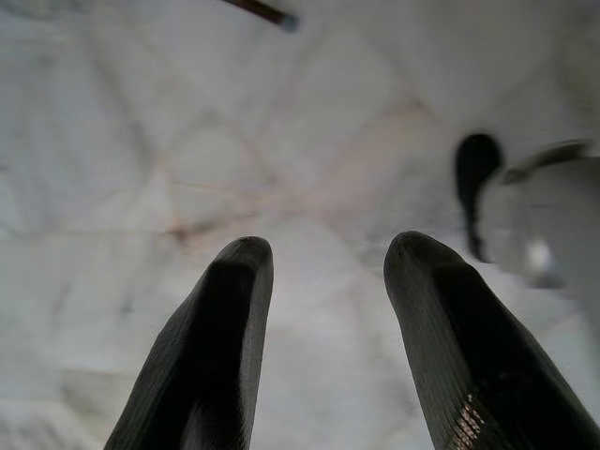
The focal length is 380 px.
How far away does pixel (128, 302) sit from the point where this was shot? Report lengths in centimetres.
81.9
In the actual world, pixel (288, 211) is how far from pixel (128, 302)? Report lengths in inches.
16.6
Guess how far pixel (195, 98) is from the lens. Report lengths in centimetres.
74.2
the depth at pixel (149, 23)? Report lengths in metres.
0.762
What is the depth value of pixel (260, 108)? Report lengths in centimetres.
68.7
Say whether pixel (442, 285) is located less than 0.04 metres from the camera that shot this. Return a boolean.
false
